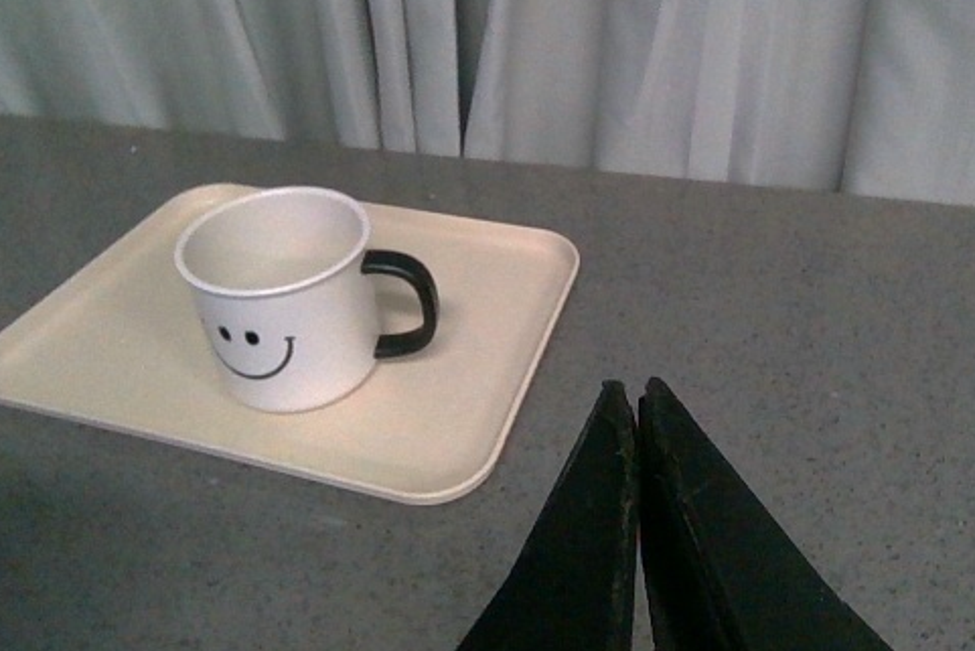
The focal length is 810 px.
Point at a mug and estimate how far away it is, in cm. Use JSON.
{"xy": [278, 262], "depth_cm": 44.5}
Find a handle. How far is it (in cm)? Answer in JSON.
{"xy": [378, 262], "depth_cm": 40.6}
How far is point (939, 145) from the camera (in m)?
0.565
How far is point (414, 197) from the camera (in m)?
0.624
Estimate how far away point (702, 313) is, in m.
0.501
